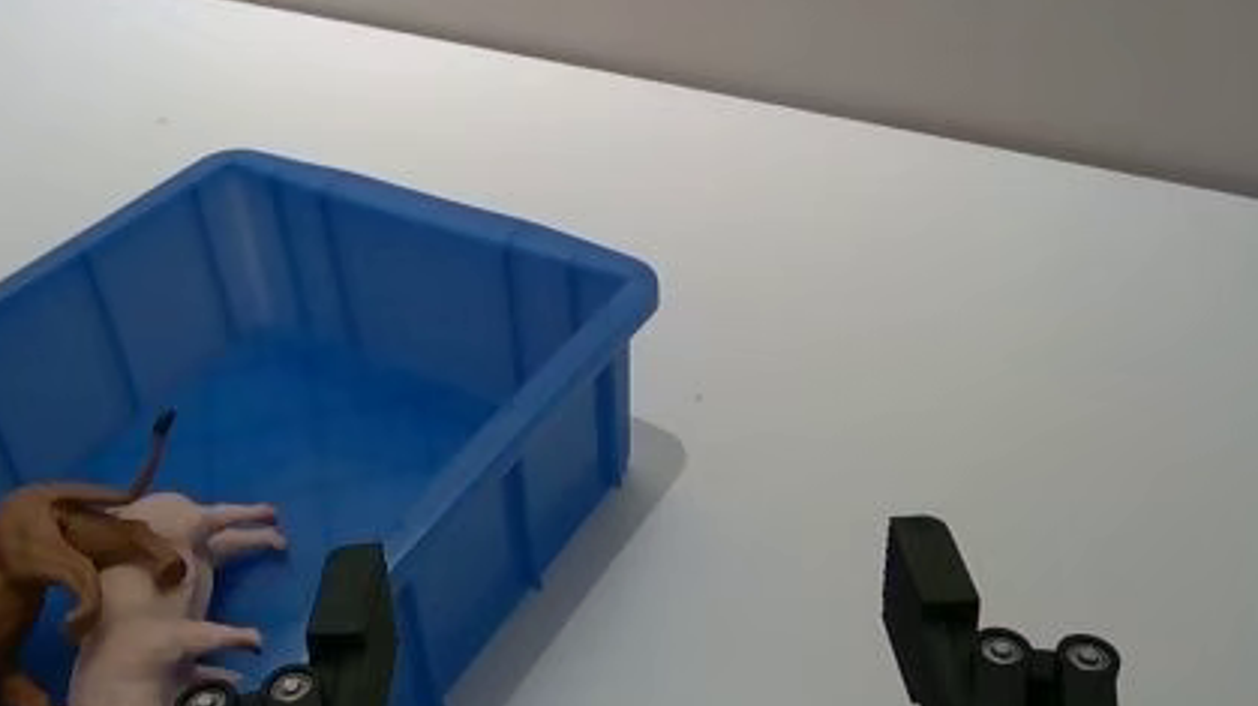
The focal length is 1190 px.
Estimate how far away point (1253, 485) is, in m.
0.36
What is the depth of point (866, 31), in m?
0.54
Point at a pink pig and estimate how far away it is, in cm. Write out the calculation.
Position in the image: (151, 638)
Endpoints: (96, 623), (233, 678)
Size in pixels = √((233 - 96)² + (678 - 623)²) = 148 px
Real size ≈ 3.6 cm
Distance = focal length × real size / size in pixels = 1190 × 3.6 / 148 = 28.9 cm
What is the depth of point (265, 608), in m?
0.33
